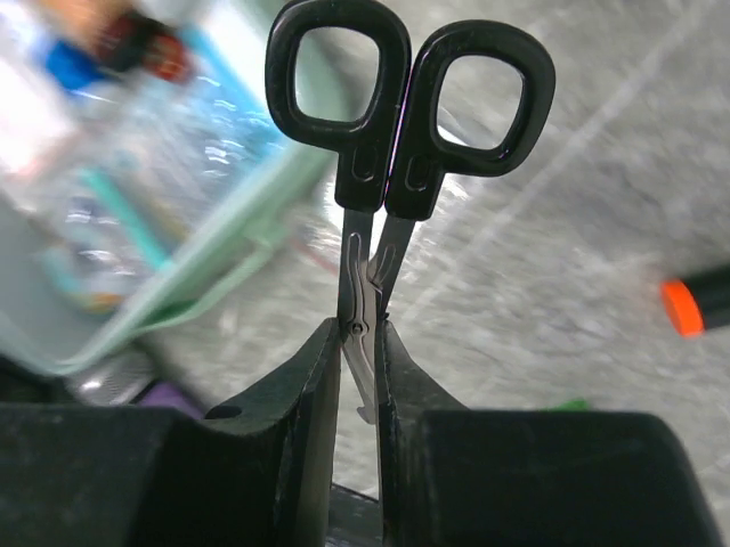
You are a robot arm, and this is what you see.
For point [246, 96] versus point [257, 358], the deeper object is point [257, 358].
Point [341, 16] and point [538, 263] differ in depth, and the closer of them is point [341, 16].
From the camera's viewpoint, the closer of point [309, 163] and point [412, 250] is point [309, 163].
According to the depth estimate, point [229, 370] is 35.7 centimetres from the camera.
